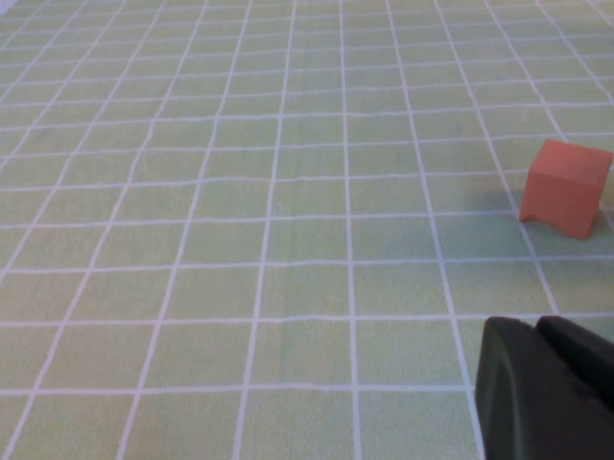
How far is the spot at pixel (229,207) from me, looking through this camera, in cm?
That's 37.1 centimeters.
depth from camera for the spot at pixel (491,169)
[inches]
14.9 inches.
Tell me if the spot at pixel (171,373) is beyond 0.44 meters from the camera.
nope
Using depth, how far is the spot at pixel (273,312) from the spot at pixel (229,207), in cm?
approx 9.7 centimeters
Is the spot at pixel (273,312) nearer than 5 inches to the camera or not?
nope
